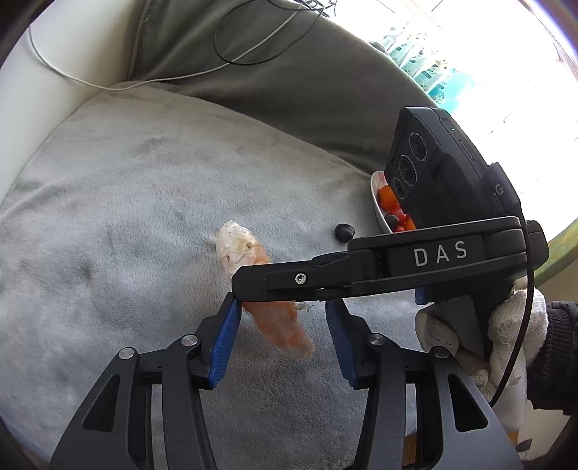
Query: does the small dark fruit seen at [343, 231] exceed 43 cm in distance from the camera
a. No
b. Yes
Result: a
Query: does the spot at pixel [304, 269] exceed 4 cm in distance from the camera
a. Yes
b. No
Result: a
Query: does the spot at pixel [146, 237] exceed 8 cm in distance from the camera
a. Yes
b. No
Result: a
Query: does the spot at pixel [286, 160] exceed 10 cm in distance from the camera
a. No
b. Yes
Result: b
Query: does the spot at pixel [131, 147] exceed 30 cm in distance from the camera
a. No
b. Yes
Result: a
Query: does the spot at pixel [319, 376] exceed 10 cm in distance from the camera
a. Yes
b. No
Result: a
